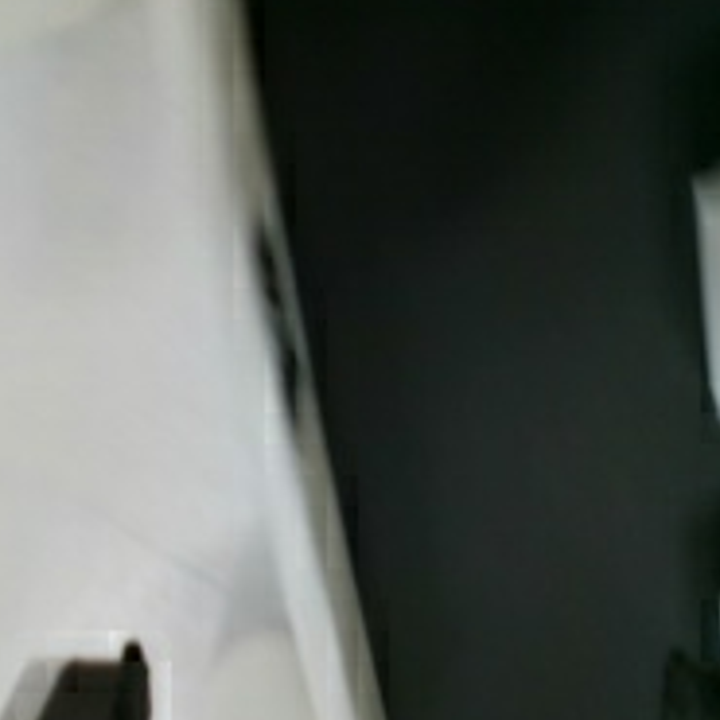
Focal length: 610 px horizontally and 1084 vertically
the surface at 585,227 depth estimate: 12.8 cm
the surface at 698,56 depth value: 12.2 cm
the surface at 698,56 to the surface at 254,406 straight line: 9.9 cm
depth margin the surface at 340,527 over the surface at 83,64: 2.4 cm
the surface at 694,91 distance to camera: 12.3 cm
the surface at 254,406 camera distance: 13.3 cm
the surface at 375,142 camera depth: 12.3 cm
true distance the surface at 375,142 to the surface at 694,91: 6.4 cm
